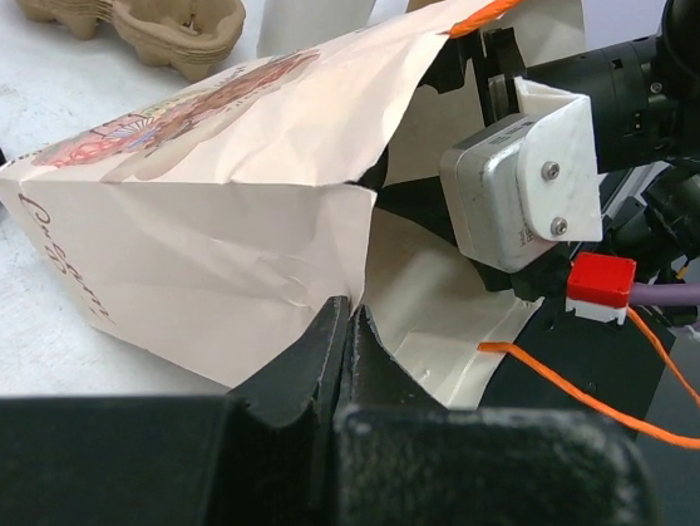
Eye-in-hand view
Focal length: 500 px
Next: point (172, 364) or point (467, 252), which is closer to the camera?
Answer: point (467, 252)
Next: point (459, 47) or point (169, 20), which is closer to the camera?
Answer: point (459, 47)
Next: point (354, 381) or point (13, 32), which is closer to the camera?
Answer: point (354, 381)
